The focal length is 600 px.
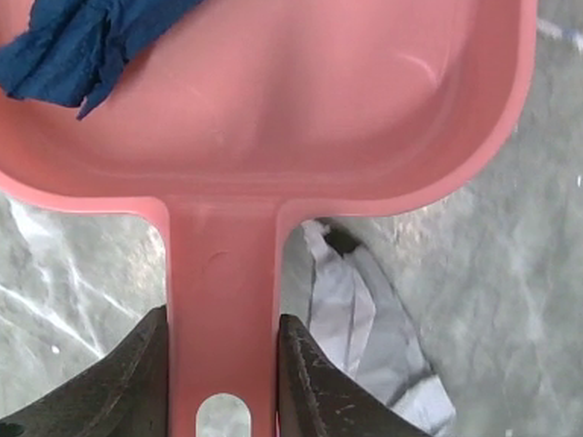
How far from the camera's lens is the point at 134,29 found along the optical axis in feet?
0.493

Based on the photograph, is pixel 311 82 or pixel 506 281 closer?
pixel 311 82

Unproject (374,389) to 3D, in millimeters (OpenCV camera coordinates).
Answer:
(29, 59, 205)

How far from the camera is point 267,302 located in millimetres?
134

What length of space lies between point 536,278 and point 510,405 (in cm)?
4.8

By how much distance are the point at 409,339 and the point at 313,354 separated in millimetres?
97

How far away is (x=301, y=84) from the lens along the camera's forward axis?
164mm

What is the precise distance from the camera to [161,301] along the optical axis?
20.1 centimetres

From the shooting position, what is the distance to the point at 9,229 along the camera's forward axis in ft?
0.640

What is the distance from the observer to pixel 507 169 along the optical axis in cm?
18.6

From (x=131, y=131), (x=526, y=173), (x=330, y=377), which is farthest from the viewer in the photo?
(x=526, y=173)

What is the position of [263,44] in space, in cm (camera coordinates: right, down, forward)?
(-0.8, -4.7, 16.3)

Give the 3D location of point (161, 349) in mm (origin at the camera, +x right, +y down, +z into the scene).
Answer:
(-26, 26, 115)

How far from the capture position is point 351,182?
0.516 ft

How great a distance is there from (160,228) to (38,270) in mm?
89

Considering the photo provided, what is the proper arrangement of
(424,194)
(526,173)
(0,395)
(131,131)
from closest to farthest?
1. (424,194)
2. (131,131)
3. (526,173)
4. (0,395)

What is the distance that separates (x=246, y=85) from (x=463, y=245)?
0.086m

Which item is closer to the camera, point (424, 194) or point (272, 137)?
point (424, 194)

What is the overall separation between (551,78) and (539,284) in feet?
0.211

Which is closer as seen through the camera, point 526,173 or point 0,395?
point 526,173

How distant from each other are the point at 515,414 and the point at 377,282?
71 mm

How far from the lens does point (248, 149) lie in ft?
0.540

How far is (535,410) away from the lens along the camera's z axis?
20.9 cm
